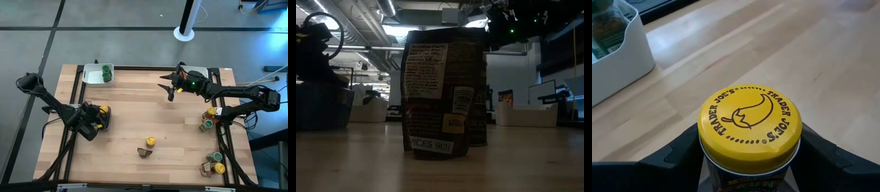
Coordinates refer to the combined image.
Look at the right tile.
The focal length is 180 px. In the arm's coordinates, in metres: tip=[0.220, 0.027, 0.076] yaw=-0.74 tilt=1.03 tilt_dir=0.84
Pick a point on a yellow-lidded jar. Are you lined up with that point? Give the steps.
Yellow-lidded jar: at (749, 121)
Spot straight below the gripper: (740, 131)
Error right in the picture: about 0.002 m
Error up in the picture: about -0.011 m (as if seen from straight overhead; perspective puts the point's pixel above the landing spot)
Picture right, in the arm's axes = (cos(yaw), sin(yaw)) = (cos(-0.74), sin(-0.74)) = (0.738, -0.674)
Picture up, in the arm's axes = (-sin(yaw), cos(yaw)) = (0.674, 0.738)
Move = error right * picture right + error up * picture up = 0.002 * (0.738, -0.674) + (-0.011) * (0.674, 0.738) = (-0.006, -0.009) m
New position = tip + move = (0.220, 0.027) + (-0.006, -0.009) = (0.214, 0.018) m
Distance to move = sqrt((-0.006)^2 + (-0.009)^2) = 0.011 m
Lined up (within 0.02 m)? 0.011 < 0.02, so yes
